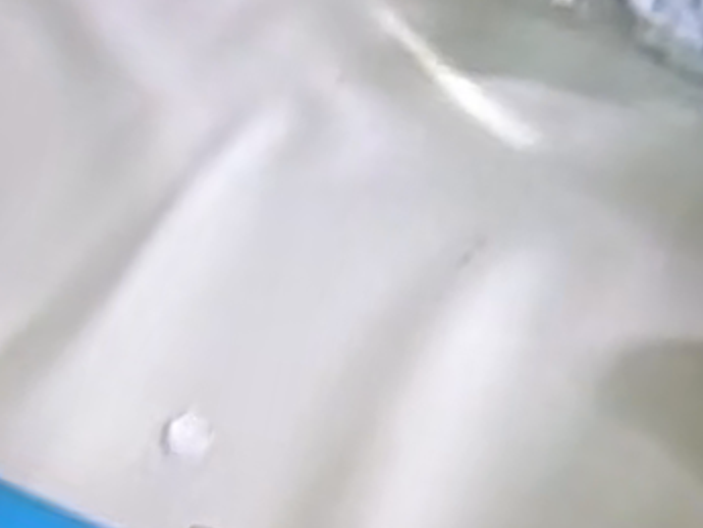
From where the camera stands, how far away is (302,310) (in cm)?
79.2

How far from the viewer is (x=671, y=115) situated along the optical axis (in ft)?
3.378

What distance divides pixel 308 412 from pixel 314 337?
0.059 m

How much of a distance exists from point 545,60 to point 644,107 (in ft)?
0.277

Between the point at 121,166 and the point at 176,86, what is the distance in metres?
0.104

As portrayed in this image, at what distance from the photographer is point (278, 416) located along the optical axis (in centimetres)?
71.4

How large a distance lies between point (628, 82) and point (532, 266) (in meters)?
0.269

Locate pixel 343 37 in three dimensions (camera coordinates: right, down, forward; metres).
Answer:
(-0.006, -0.160, 1.070)

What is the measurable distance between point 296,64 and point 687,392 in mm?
391

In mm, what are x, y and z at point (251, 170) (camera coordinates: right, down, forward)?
(-60, -56, 904)

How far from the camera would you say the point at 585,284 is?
836 mm

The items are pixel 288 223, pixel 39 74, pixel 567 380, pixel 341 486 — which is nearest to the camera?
pixel 341 486

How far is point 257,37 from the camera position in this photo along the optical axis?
3.455 feet

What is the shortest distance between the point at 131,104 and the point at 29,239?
16.8 centimetres

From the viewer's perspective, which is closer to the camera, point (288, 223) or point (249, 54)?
point (288, 223)

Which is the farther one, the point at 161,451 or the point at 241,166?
the point at 241,166

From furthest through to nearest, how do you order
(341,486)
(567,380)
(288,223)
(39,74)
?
(39,74), (288,223), (567,380), (341,486)

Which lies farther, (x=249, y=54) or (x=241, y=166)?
(x=249, y=54)

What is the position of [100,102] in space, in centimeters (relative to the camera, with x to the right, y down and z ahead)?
(-15.9, -10.3, 94.9)

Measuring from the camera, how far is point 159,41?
3.378 ft

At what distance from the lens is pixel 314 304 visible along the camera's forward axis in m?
0.797

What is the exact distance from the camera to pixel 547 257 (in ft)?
2.814

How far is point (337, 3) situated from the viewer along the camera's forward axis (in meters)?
1.124
